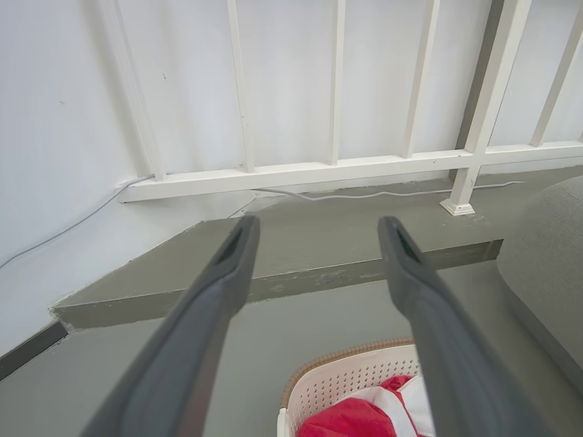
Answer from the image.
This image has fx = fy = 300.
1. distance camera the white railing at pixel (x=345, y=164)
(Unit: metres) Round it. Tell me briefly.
It's about 0.68 m away.
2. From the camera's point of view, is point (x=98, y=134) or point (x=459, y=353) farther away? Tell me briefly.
Point (x=98, y=134) sits farther back.
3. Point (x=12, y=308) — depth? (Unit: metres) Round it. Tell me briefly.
The depth is 0.54 m.
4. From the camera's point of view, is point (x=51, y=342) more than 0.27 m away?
yes
